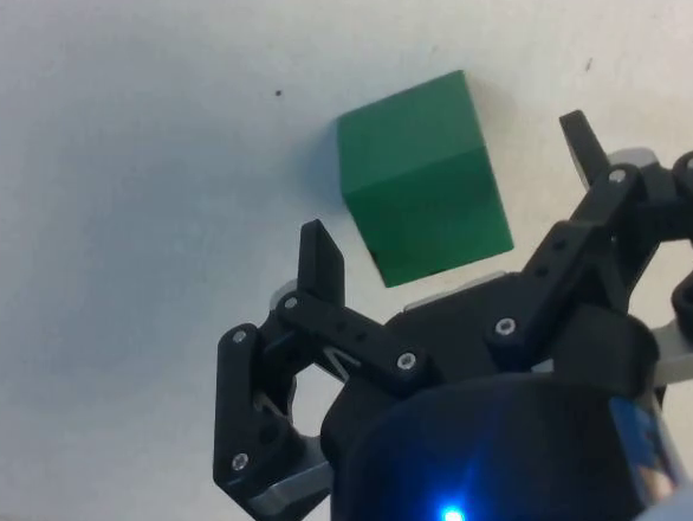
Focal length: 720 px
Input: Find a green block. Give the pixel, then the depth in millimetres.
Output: <422, 178>, 233 mm
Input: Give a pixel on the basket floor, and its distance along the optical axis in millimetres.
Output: not in this picture
